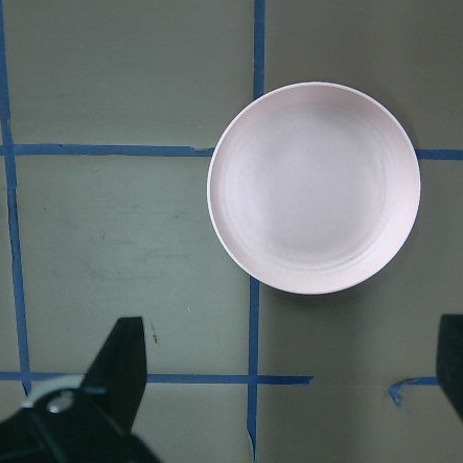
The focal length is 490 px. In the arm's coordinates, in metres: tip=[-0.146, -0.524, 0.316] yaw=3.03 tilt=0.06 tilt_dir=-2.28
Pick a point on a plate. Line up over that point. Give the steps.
Plate: at (315, 186)
Where the gripper would land: (264, 199)
Gap right in the image: about 0.049 m
Gap up in the image: about 0.012 m
Image right, in the arm's axes = (cos(yaw), sin(yaw)) = (cos(3.03), sin(3.03)) = (-0.994, 0.111)
Image up, in the arm's axes = (-sin(yaw), cos(yaw)) = (-0.111, -0.994)
Move = gap right * image right + gap up * image up = 0.049 * (-0.994, 0.111) + 0.012 * (-0.111, -0.994) = (-0.050, -0.006) m
Target = tip + move = (-0.146, -0.524) + (-0.050, -0.006) = (-0.196, -0.530) m
Length of the move = sqrt((-0.050)^2 + (-0.006)^2) = 0.050 m
Lined up to begin with (within 0.02 m)? 0.050 >= 0.02, so no
